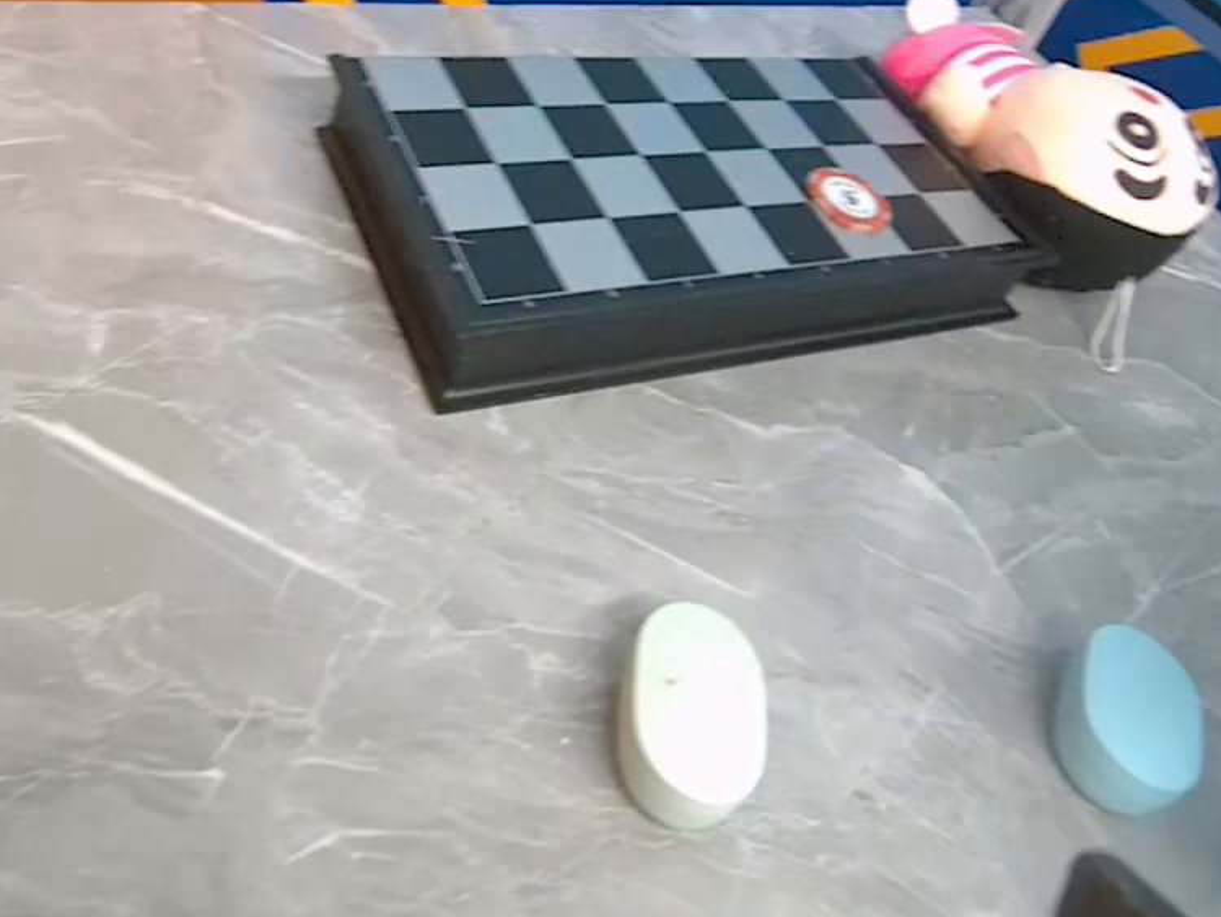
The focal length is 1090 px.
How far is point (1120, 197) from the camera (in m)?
0.508
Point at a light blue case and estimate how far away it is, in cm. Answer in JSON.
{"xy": [1127, 719], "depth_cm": 35.7}
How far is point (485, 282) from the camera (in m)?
0.397
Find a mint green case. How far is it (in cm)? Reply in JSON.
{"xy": [692, 738], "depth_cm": 30.8}
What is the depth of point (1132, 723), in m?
0.356
